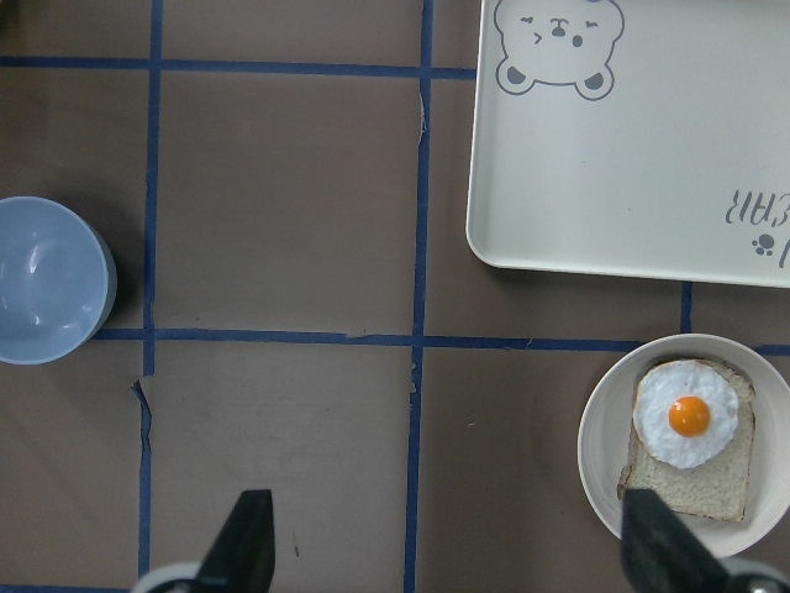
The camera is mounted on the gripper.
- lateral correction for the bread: Right
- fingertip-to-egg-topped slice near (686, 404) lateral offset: Right by 231 mm
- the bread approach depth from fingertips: 323 mm
